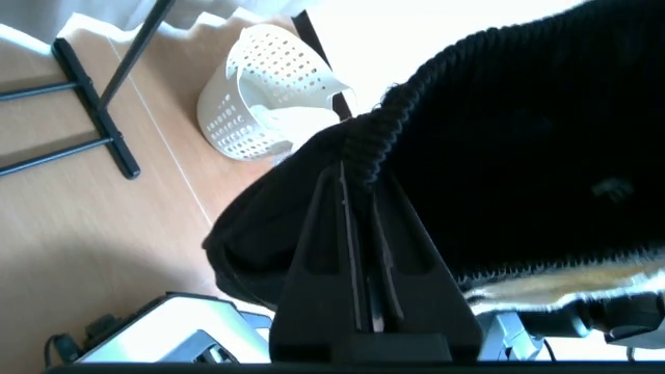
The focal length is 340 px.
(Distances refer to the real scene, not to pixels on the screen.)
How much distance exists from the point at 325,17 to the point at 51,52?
103.6 cm

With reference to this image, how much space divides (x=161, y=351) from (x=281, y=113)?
2.857 feet

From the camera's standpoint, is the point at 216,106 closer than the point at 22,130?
No

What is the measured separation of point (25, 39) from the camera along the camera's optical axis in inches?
33.52

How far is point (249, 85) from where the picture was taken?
124.5 centimetres

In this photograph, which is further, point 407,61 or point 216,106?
point 407,61

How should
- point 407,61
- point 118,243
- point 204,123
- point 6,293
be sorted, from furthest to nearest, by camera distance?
point 407,61
point 204,123
point 118,243
point 6,293

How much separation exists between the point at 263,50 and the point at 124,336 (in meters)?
0.91

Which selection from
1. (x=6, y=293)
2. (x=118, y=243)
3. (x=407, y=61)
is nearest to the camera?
(x=6, y=293)

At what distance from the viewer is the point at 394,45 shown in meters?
1.43

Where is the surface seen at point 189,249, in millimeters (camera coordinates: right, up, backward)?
(-451, -195, -1058)

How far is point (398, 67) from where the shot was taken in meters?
1.46

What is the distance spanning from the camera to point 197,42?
1254 millimetres

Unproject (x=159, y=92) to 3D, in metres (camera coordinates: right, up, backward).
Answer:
(-0.574, 0.316, -1.106)

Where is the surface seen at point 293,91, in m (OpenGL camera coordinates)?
(-0.146, 0.360, -1.258)

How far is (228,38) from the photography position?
1.36 meters

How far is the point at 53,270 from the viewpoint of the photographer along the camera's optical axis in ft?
2.65

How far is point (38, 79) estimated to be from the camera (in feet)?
2.81

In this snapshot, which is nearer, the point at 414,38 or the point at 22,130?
the point at 22,130

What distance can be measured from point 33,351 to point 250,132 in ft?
2.46

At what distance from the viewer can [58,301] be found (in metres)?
0.80

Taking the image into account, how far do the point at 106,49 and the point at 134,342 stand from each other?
83.6 centimetres

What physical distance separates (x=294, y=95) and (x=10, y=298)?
3.223ft
